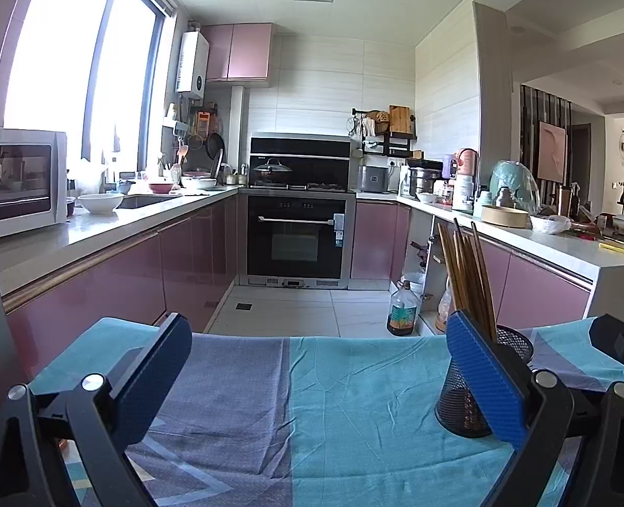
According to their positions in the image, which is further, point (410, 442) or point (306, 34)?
point (306, 34)

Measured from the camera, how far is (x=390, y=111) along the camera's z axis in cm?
269.7

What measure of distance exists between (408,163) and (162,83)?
1.938 metres

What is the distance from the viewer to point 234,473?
222 mm

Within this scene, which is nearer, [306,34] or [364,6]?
[364,6]

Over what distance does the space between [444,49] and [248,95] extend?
179.3 cm

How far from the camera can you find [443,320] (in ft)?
5.406

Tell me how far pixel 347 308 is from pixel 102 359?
201.6 centimetres

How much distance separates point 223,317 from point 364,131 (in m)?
1.997

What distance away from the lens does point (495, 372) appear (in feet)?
0.251

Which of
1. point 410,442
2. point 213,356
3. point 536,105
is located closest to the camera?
point 410,442

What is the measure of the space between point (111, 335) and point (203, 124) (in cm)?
253.8

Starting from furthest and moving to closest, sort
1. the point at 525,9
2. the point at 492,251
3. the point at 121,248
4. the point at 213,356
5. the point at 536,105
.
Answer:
the point at 536,105 → the point at 525,9 → the point at 492,251 → the point at 121,248 → the point at 213,356

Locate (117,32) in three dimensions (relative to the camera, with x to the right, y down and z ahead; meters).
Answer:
(-1.218, -1.309, 1.307)

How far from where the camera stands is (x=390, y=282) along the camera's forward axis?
8.470 ft

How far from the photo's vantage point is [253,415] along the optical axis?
0.301 m

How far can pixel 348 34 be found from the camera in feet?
7.919

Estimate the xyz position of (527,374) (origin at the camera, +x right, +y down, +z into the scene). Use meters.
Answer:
(0.061, 0.036, 0.070)

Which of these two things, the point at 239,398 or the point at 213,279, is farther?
the point at 213,279

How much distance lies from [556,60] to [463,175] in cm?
198.0

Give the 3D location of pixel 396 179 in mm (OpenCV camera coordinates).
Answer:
(734, -634, 2645)

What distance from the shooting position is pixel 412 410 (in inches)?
12.41

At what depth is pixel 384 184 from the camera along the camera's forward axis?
246.8 cm
